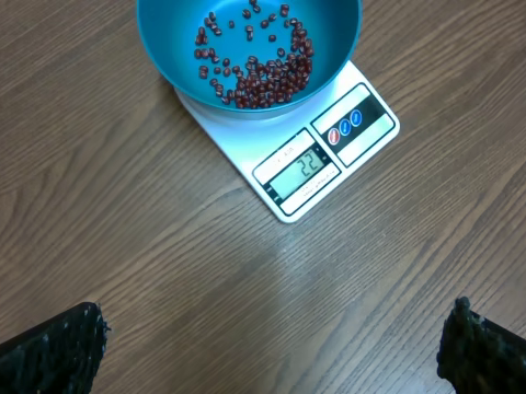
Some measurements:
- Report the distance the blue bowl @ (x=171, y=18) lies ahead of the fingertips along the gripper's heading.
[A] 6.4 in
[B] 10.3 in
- B
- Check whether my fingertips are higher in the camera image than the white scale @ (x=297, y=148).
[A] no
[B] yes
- A
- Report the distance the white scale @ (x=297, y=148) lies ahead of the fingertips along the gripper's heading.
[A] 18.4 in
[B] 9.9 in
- B
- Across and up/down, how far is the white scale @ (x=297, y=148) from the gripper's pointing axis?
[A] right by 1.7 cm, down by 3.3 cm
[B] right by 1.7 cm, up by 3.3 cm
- A
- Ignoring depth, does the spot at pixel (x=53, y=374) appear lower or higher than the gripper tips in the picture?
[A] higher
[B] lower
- B
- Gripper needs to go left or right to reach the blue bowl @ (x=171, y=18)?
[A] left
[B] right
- A
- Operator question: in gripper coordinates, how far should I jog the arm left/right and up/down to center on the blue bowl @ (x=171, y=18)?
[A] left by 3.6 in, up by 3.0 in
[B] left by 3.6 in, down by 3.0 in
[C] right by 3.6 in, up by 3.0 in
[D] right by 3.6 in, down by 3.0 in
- A
